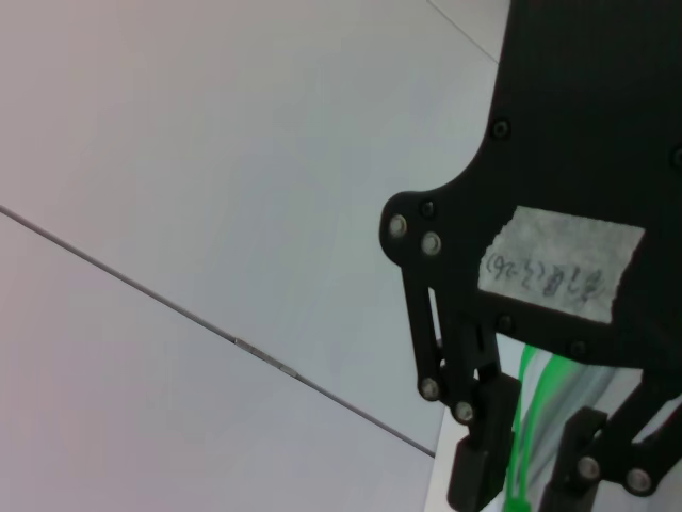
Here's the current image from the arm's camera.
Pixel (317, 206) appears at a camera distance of 45.7 cm.
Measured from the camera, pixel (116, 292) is 36.8 cm away.
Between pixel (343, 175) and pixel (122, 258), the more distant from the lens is pixel (343, 175).
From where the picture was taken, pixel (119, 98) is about 39.8 cm away.
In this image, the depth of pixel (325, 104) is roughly 48.9 cm.
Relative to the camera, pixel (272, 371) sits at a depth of 40.5 cm.
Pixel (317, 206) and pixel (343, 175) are 3.8 cm apart.
